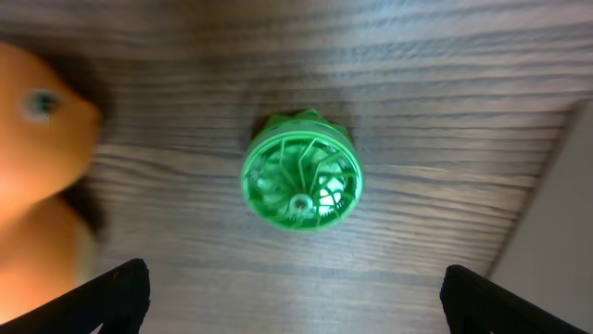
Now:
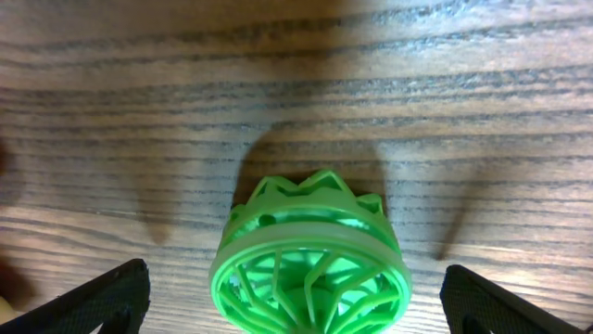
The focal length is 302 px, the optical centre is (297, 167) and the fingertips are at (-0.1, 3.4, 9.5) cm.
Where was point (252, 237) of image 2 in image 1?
[267, 135]
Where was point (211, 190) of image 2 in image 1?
[238, 127]
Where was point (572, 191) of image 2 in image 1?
[465, 121]
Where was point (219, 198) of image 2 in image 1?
[242, 132]
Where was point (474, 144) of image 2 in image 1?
[399, 88]
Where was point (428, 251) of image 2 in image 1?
[383, 172]
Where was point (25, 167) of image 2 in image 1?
[121, 113]
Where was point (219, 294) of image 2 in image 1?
[247, 180]
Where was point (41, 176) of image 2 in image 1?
[129, 120]
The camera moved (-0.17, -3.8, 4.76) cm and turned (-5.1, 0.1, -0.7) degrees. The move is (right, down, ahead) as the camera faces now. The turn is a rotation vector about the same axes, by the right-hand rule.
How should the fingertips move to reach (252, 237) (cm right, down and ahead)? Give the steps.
Match in image 1: (267, 135)
Lens distortion: small
Without the rotation = (267, 135) rotated by (5.1, -0.1, 0.7) degrees = (267, 107)
Shift in y = 107 - 237 = -130 px
Pixels from centre = 107 - 167 = -60 px
Depth = (focal length * move down - pixels from centre * move ahead) / shift = (302 * (-3.8) - (-60) * 4.76) / (-130) = (-1147.6 - (-285.6)) / (-130) = -862 / (-130) = 6.6 cm
Right of the camera = (x - centre x) * depth / focal length = (252 - 297) * 6.6 / 302 = -1.0 cm
Down from the camera = (y - centre y) * depth / focal length = (237 - 167) * 6.6 / 302 = 1.5 cm
From the fingertips = (right, down, depth) - fingertips = (-1.0, 1.5, 6.6) - (-0.1, 3.4, 9.5) = (-0.9, -1.9, -2.9) cm
Between the fingers? no
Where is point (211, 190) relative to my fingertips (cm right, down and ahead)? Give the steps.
Match in image 1: (238, 127)
Lens distortion: small
Without the rotation = (238, 127) rotated by (5.1, -0.1, 0.7) degrees = (237, 98)
Shift in y = 98 - 190 = -92 px
Pixels from centre = 98 - 167 = -69 px
Depth = (focal length * move down - pixels from centre * move ahead) / shift = (302 * (-3.8) - (-69) * 4.76) / (-92) = (-1147.6 - (-328.44)) / (-92) = -819.16 / (-92) = 8.9 cm
Right of the camera = (x - centre x) * depth / focal length = (211 - 297) * 8.9 / 302 = -2.5 cm
Down from the camera = (y - centre y) * depth / focal length = (190 - 167) * 8.9 / 302 = 0.7 cm
From the fingertips = (right, down, depth) - fingertips = (-2.5, 0.7, 8.9) - (-0.1, 3.4, 9.5) = (-2.4, -2.7, -0.6) cm
Between the fingers? no
